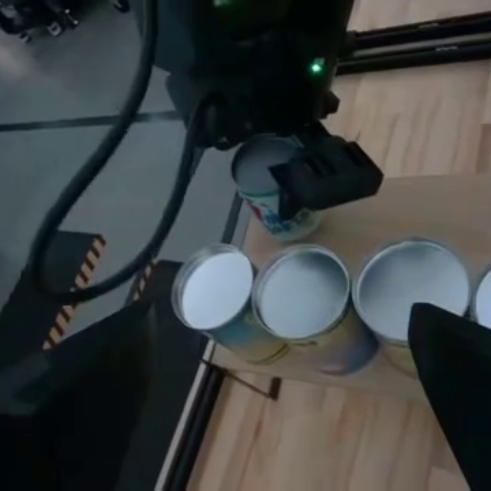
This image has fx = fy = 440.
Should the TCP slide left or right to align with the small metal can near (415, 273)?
right

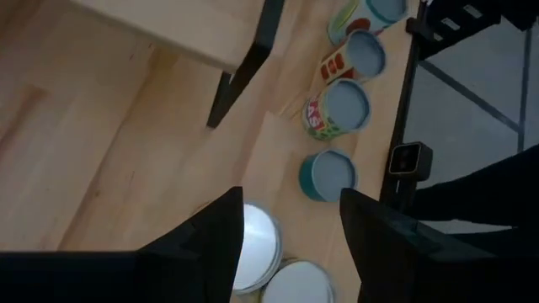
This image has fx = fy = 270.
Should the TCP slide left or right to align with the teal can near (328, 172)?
right

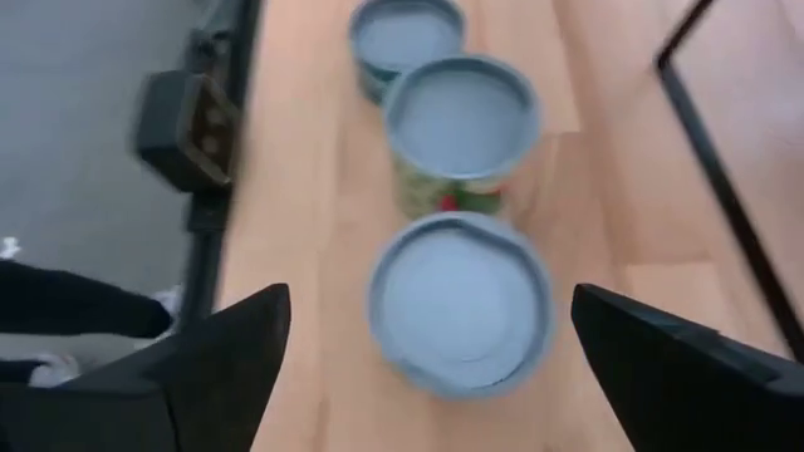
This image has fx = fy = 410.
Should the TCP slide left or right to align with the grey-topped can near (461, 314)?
right

